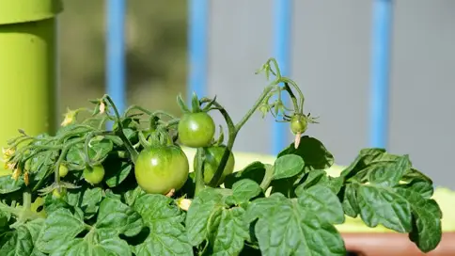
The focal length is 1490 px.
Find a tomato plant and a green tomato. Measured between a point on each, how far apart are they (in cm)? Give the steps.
Tomato plant: pixel (156, 248), depth ~ 96.4 cm
Green tomato: pixel (162, 169), depth ~ 96.3 cm
Offset in the image plane ~ 5.0 cm
Depth offset = 96.4 - 96.3 = 0.1 cm
Total distance = sqrt(offset in the image plane**2 + depth offset**2) = sqrt(5.0**2 + 0.1**2) = 5.0 cm
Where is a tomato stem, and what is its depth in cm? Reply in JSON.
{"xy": [120, 131], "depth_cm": 99.2}
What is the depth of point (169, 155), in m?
0.965
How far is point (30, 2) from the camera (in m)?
1.190
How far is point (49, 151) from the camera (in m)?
0.994
